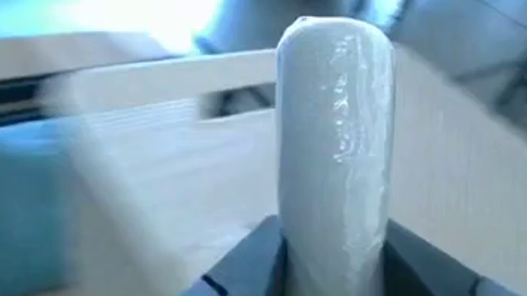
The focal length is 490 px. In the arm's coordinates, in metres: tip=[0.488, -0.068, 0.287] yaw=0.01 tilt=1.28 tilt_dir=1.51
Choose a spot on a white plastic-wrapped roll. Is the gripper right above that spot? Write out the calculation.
White plastic-wrapped roll: pixel (335, 51)
Going straight down, the gripper lands at: (339, 244)
Error right in the picture: about -0.013 m
Error up in the picture: about 0.007 m
Picture right, in the arm's axes = (cos(yaw), sin(yaw)) = (cos(0.01), sin(0.01)) = (1.000, 0.010)
Picture up, in the arm's axes = (-sin(yaw), cos(yaw)) = (-0.010, 1.000)
Move = error right * picture right + error up * picture up = -0.013 * (1.000, 0.010) + 0.007 * (-0.010, 1.000) = (-0.013, 0.007) m
Goal = tip + move = (0.488, -0.068) + (-0.013, 0.007) = (0.475, -0.061) m
Distance to move = sqrt((-0.013)^2 + 0.007^2) = 0.015 m
Lined up (within 0.02 m)? 0.015 < 0.02, so yes
